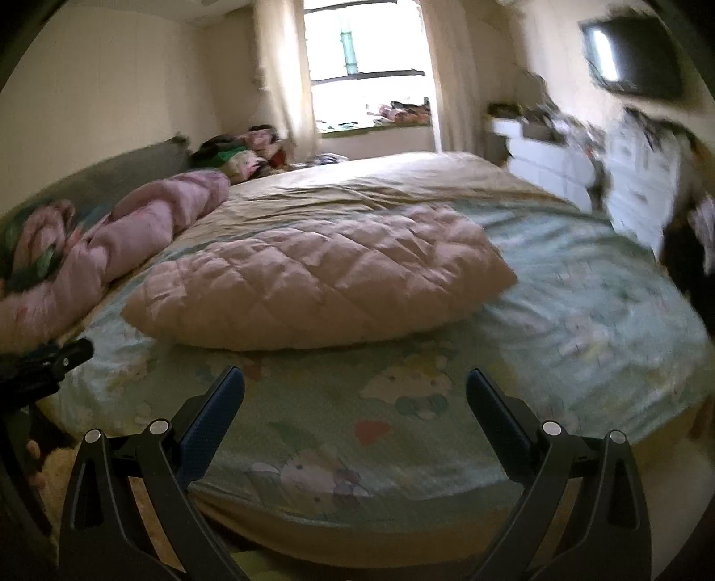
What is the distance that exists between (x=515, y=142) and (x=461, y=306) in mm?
2327

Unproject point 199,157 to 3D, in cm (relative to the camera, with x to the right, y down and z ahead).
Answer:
(-130.6, -115.0, 183.0)

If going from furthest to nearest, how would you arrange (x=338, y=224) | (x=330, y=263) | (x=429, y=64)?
(x=429, y=64), (x=338, y=224), (x=330, y=263)

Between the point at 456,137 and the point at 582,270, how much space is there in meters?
2.647

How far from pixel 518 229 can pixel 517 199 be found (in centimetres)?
23.5

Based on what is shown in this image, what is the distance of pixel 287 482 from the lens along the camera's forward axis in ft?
0.680

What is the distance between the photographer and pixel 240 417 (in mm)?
267

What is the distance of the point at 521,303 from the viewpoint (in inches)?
13.13

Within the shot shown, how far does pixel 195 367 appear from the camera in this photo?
33.4 centimetres

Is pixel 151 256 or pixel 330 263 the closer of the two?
pixel 330 263

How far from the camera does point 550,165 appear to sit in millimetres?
1371

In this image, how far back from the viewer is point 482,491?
164mm

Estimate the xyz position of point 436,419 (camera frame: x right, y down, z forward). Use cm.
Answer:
(7.7, 11.9, 23.2)

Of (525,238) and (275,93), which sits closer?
(525,238)

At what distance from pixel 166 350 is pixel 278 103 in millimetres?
2795

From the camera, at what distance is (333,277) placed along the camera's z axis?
31.7 cm

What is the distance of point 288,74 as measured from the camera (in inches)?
80.67

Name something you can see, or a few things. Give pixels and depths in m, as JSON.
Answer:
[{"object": "sheet", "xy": [558, 313], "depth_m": 0.301}]
